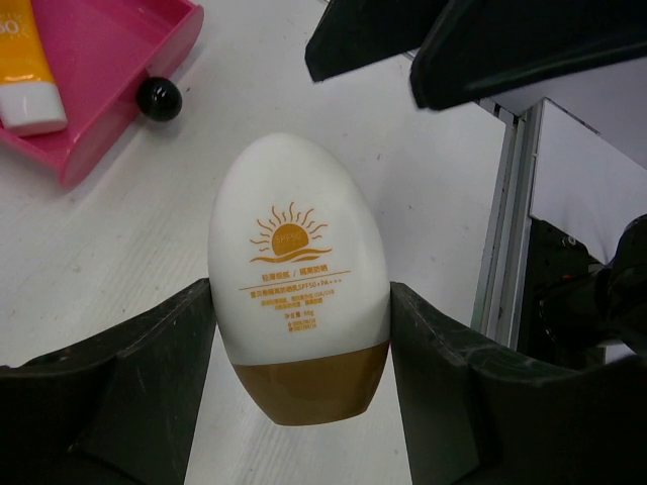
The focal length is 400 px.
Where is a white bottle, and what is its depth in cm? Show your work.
Pixel: (298, 202)
Endpoints: (273, 133), (324, 422)
Size in pixels = sqrt((324 - 273)**2 + (422 - 133)**2) = 293 px
Actual size ~ 9.9 cm
Depth = focal length * actual size / size in pixels = 400 * 9.9 / 293 = 13.5 cm
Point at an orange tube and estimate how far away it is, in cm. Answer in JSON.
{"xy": [25, 71], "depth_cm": 24.4}
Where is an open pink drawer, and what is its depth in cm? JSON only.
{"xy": [101, 135], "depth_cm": 25.4}
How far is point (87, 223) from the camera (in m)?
0.26
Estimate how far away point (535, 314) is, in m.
0.36
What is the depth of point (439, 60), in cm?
8.6
